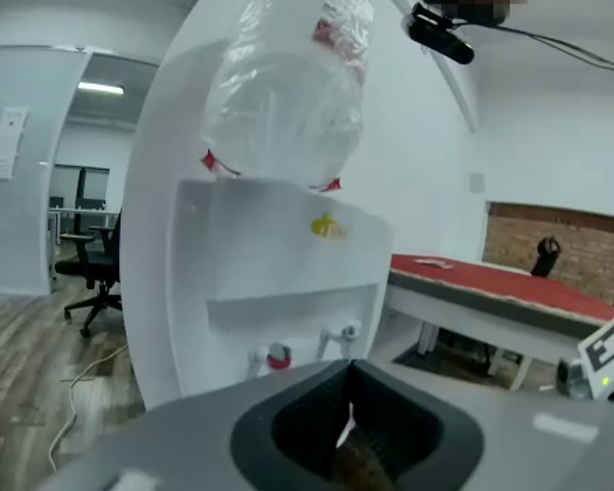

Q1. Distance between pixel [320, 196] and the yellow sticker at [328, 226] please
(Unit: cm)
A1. approximately 3.3 centimeters

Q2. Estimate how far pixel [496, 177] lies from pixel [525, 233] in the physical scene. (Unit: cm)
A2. approximately 63.3 centimeters

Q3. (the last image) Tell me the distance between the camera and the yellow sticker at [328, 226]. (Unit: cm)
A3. approximately 21.9 centimeters

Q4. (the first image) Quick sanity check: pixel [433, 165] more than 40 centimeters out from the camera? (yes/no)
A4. yes

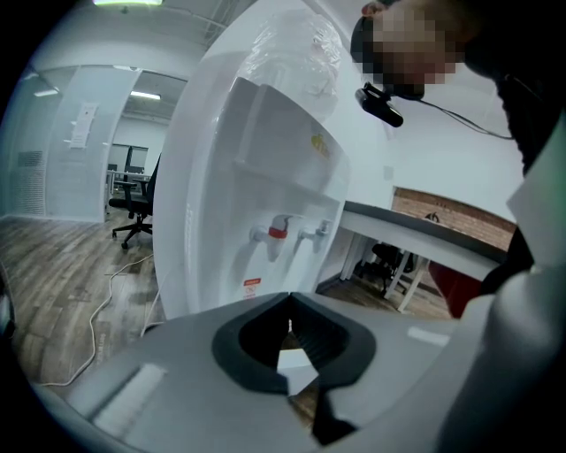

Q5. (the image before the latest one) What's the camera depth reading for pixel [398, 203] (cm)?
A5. approximately 86.0 centimeters

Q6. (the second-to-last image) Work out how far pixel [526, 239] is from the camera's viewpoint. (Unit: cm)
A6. approximately 133.1 centimeters

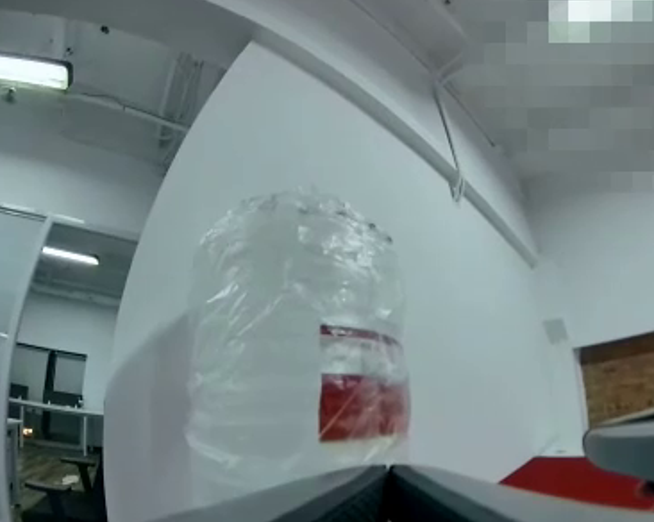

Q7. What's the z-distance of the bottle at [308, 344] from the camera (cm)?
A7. approximately 21.4 centimeters

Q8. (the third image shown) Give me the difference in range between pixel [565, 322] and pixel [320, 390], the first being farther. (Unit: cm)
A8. approximately 126.6 centimeters

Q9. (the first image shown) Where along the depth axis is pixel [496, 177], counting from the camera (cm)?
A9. approximately 145.4 centimeters

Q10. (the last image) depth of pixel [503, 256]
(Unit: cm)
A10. approximately 134.1 centimeters

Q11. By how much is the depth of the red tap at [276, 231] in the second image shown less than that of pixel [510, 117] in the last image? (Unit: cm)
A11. 156.8 centimeters

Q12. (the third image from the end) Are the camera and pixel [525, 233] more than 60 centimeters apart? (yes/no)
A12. yes

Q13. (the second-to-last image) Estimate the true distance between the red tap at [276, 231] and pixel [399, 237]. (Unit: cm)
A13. approximately 28.1 centimeters

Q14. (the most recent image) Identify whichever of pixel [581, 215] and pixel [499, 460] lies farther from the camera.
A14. pixel [581, 215]

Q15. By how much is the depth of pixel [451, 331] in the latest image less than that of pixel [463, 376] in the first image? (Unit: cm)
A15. 18.9 centimeters

